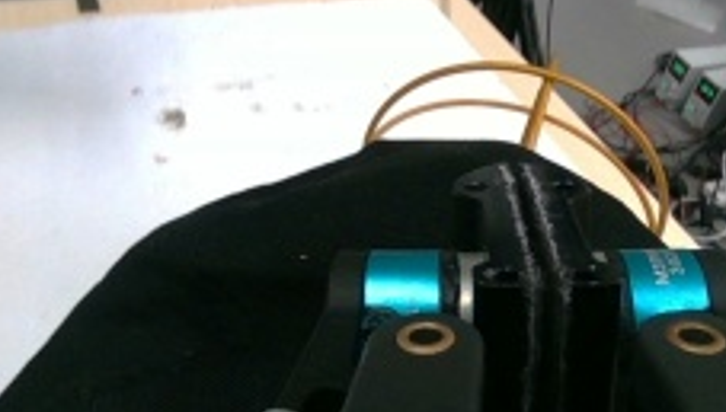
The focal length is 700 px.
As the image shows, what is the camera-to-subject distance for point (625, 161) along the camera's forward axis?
1.691 meters

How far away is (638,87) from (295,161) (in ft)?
5.418

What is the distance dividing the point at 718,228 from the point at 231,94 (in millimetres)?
1309

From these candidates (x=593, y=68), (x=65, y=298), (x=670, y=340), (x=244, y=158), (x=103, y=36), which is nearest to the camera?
(x=670, y=340)

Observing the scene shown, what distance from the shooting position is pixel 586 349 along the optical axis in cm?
8.0

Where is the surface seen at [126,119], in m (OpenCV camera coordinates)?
(-0.204, -0.076, 0.633)

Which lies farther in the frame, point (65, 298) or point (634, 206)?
point (634, 206)

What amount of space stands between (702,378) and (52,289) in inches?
19.83

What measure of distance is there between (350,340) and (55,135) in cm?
59.4

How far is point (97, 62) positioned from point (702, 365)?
702 mm

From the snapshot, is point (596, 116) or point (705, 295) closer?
point (705, 295)

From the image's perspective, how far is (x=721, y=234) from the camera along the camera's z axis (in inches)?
60.70

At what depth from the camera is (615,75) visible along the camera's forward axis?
202.9cm

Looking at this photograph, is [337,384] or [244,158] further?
[244,158]

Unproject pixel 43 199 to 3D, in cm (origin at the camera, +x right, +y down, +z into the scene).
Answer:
(-24.0, -0.5, 55.9)

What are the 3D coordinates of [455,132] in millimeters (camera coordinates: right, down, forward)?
(92, -72, 672)

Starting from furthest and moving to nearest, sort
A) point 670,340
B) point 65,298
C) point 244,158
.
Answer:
point 244,158, point 65,298, point 670,340

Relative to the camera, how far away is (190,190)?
0.581 metres

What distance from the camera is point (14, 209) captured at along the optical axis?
1.805ft

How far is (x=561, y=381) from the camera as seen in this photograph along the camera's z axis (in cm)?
8.2

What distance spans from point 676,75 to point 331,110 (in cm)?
150.1

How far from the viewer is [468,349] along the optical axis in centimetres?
6.8

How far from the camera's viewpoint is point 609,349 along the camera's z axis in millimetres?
80
